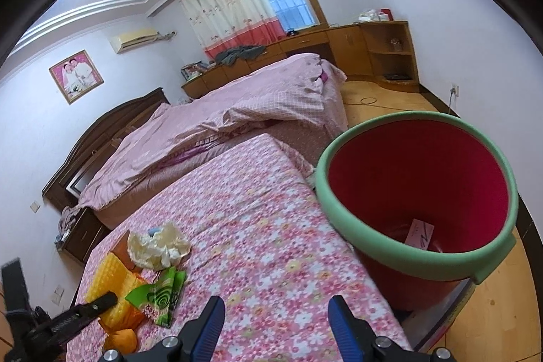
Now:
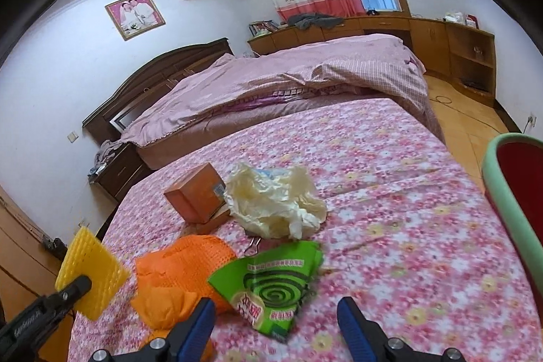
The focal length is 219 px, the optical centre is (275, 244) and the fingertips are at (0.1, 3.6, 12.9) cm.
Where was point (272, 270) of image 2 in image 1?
[161, 288]
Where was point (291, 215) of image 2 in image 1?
[161, 254]
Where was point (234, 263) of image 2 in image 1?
[140, 287]
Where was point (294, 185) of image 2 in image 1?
[166, 235]
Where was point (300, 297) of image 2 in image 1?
[172, 300]
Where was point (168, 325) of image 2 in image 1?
[117, 328]
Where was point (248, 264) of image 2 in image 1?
[150, 287]
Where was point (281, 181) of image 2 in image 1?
[156, 235]
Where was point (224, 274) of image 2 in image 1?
[134, 293]
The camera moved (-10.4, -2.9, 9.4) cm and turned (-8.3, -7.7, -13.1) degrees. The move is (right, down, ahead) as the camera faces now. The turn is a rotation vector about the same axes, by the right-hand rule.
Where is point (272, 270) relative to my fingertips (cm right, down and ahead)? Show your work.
Same point in image 1: (161, 288)
Lens distortion: too large to triangulate
Depth ~ 14.7 cm
Right of the camera = (x - centre x) * depth / focal length = (272 - 275) * 14.7 / 219 = -0.2 cm
Down from the camera = (y - centre y) * depth / focal length = (270 - 244) * 14.7 / 219 = 1.7 cm
From the fingertips = (right, down, depth) - fingertips = (-0.2, 1.7, 14.7) - (0.1, 3.6, 12.9) = (-0.3, -1.9, 1.8) cm
Between the fingers? no
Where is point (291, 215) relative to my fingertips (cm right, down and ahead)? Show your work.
Same point in image 1: (161, 254)
Lens distortion: too large to triangulate
Depth ~ 14.2 cm
Right of the camera = (x - centre x) * depth / focal length = (291 - 275) * 14.2 / 219 = 1.0 cm
Down from the camera = (y - centre y) * depth / focal length = (215 - 244) * 14.2 / 219 = -1.9 cm
From the fingertips = (right, down, depth) - fingertips = (1.0, -1.9, 14.2) - (0.1, 3.6, 12.9) = (0.9, -5.5, 1.3) cm
Between the fingers? no
